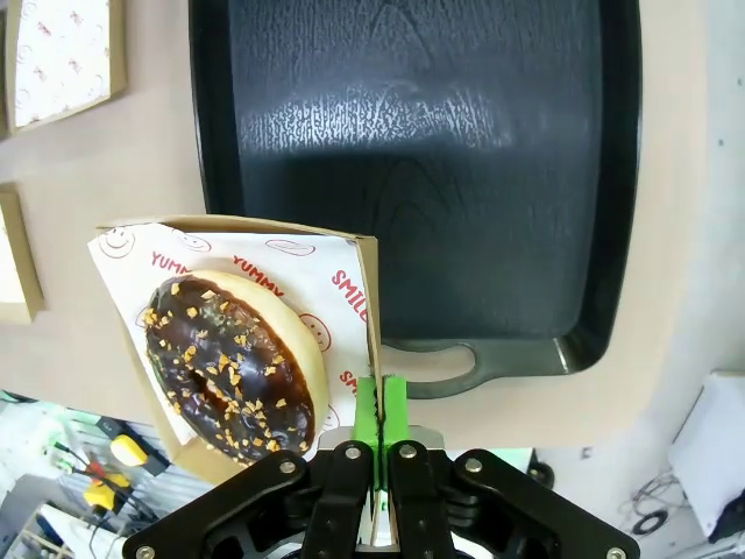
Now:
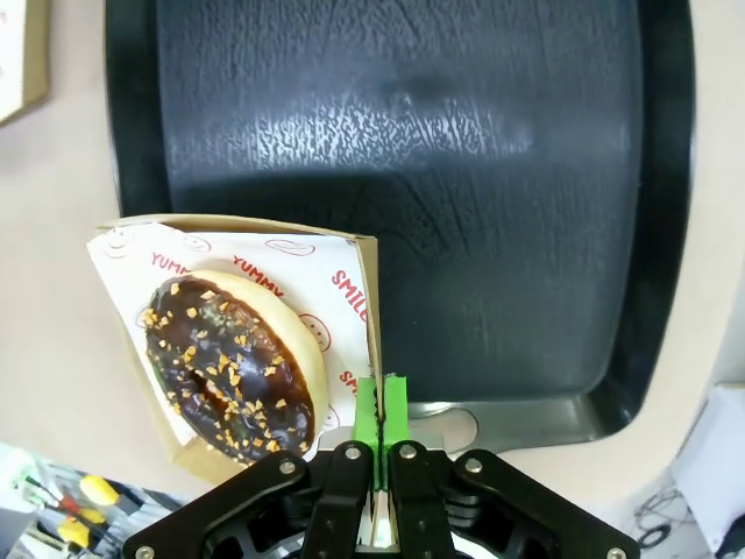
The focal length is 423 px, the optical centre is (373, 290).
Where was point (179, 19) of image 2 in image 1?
[246, 36]
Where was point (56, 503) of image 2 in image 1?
[83, 467]
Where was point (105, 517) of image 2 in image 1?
[130, 481]
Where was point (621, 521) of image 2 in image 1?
[617, 504]
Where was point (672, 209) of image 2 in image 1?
[623, 187]
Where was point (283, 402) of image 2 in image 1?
moved
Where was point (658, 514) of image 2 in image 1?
[655, 499]
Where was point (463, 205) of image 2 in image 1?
[462, 184]
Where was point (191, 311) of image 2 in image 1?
moved
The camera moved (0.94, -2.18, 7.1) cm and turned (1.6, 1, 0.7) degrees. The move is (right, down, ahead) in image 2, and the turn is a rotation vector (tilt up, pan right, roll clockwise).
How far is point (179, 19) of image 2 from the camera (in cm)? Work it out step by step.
Match in image 1: (246, 36)
Lens distortion: too large to triangulate
Depth ≈ 17.0 cm
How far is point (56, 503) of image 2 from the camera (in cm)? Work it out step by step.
Match in image 1: (83, 467)
Lens distortion: too large to triangulate
Depth ≈ 56.3 cm
